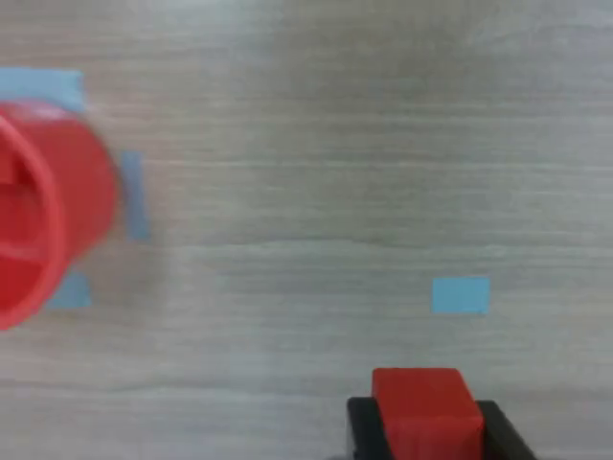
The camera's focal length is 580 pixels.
Query: how far is the spot at pixel [272, 52] from the spot at pixel [465, 374] in real life
Result: Approx. 184 millimeters.
Query: i need the depth for the spot at pixel [465, 374]
Result: Approx. 300 millimeters.
Query: Please tell me the depth of the spot at pixel [374, 277] as seen from the camera.
Result: Approx. 289 millimeters.
Query: Now determine: the spot at pixel [195, 412] or the spot at pixel [458, 444], which is farther from the camera?
Result: The spot at pixel [195, 412].
Query: If I'm looking through this camera, how far away is the spot at pixel [533, 324]?
Result: Approx. 291 millimeters.
Query: Estimate depth: the spot at pixel [547, 113].
Result: Approx. 262 millimeters.
